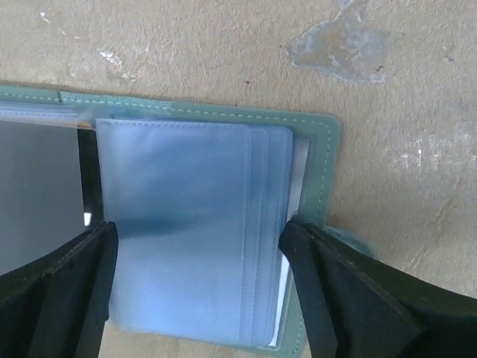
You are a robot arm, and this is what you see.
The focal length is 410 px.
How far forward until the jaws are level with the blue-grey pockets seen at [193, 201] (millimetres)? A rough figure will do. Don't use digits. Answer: Nineteen millimetres.
